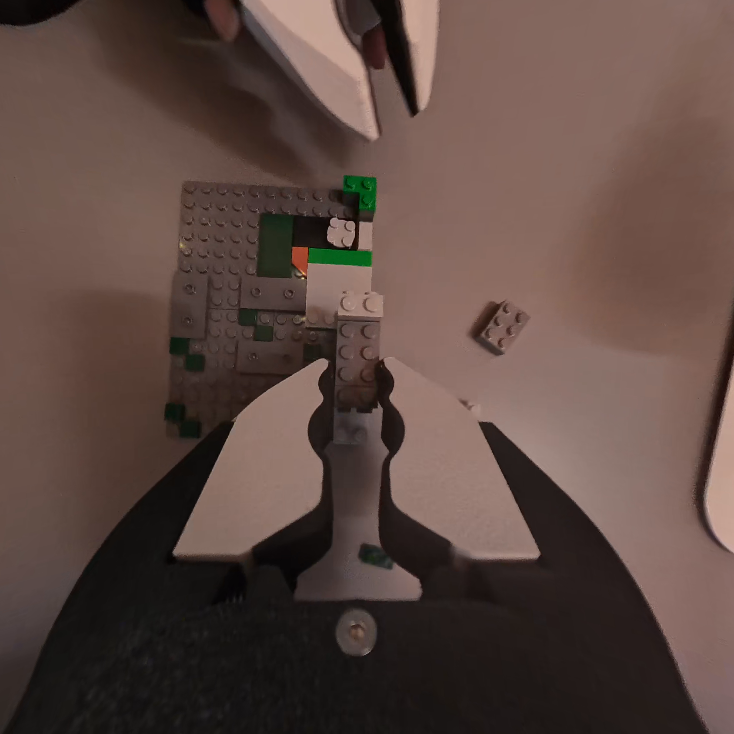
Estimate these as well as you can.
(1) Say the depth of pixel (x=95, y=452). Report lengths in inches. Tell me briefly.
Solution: The depth is 6.5 inches.
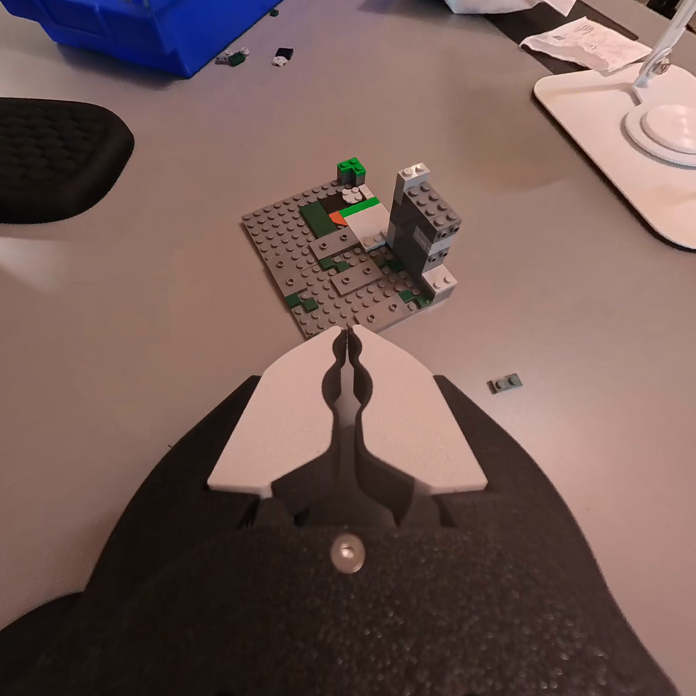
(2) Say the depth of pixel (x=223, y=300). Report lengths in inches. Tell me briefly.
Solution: The depth is 7.6 inches.
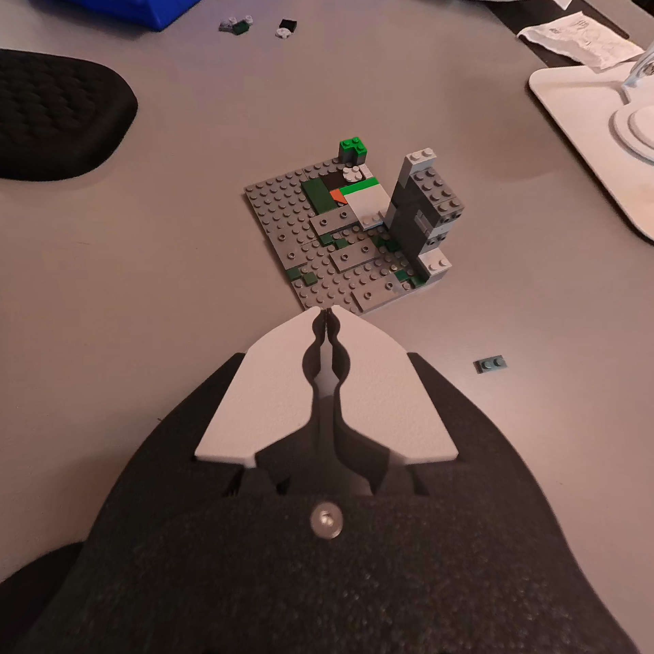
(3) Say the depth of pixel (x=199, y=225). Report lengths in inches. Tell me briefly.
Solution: The depth is 7.9 inches.
